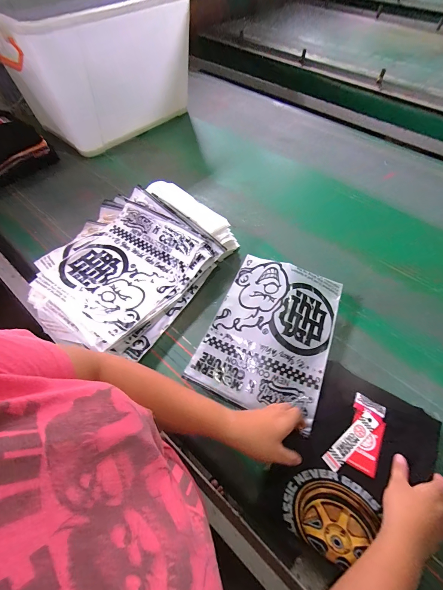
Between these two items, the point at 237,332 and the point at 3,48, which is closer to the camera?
the point at 237,332

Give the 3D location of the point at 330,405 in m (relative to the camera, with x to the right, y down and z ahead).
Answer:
(0.195, 0.198, 0.486)

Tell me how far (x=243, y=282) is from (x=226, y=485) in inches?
15.21

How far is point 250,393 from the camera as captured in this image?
1.660ft

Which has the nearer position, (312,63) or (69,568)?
(69,568)

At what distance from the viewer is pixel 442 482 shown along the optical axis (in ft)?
1.311

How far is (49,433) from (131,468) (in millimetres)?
79

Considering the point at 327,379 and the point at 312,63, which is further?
the point at 312,63

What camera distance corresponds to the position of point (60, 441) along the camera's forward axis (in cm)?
19.9

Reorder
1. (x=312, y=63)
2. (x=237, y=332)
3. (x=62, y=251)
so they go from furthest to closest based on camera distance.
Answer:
(x=312, y=63) → (x=62, y=251) → (x=237, y=332)

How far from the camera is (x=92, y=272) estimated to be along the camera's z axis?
2.017 ft

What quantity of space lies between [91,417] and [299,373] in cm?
37.8

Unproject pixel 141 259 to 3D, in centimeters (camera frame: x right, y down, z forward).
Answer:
(-18.9, -8.3, 64.2)

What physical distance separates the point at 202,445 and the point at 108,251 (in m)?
0.477

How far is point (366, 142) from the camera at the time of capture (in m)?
1.106

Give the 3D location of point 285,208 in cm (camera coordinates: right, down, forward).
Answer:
(18.8, -25.7, 80.2)

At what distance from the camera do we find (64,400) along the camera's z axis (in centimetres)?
23.4

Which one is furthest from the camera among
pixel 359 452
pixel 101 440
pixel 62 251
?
pixel 62 251

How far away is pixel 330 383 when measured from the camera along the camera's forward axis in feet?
1.659

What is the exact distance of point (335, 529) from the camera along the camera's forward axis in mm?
395

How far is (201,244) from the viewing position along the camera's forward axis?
616 mm

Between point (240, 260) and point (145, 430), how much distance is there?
0.507 metres

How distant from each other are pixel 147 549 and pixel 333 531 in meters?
0.327
